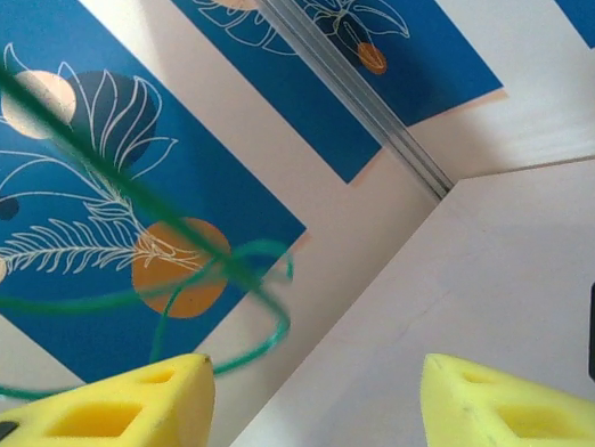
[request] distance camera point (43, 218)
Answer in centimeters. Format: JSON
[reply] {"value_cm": 68.3}
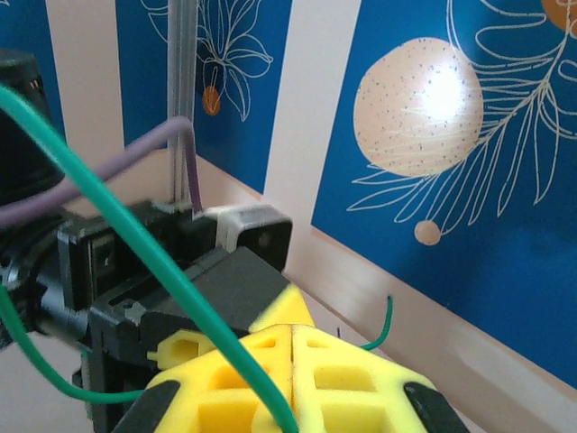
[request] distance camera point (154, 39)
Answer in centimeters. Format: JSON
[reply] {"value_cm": 69.2}
